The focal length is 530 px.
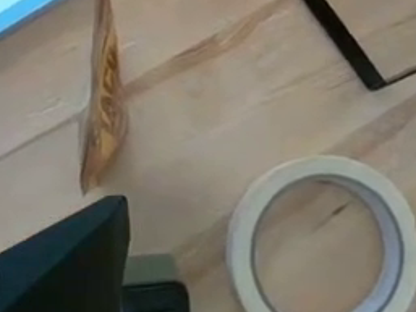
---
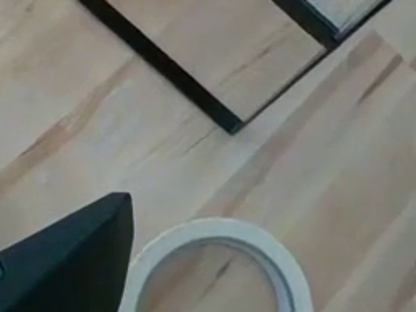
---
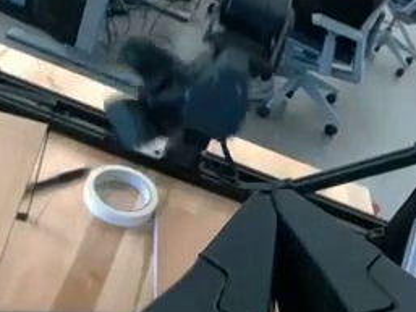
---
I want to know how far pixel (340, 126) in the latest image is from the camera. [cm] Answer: 275.9 cm.
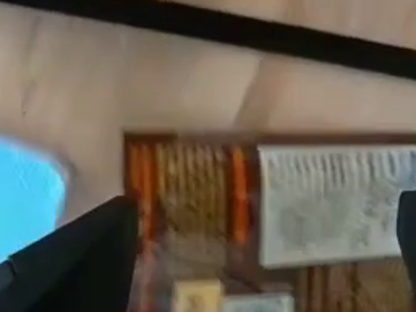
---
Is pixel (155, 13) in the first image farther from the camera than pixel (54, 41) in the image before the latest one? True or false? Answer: False.
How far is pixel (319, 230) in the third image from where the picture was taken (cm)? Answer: 8.4 cm.
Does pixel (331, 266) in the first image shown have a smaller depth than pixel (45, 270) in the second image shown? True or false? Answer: False.
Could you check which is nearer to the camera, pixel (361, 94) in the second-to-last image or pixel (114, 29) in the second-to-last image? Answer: Pixel (114, 29) in the second-to-last image.
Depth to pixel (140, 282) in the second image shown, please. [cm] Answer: 26.9 cm.
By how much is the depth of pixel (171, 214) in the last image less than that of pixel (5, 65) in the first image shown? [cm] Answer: 10.4 cm.
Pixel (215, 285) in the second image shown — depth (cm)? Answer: 28.3 cm.
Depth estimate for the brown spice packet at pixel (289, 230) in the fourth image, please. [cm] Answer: 17.6 cm.
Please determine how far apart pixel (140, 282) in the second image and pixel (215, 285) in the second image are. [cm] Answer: 4.1 cm.
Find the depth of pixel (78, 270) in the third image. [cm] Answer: 62.1 cm.
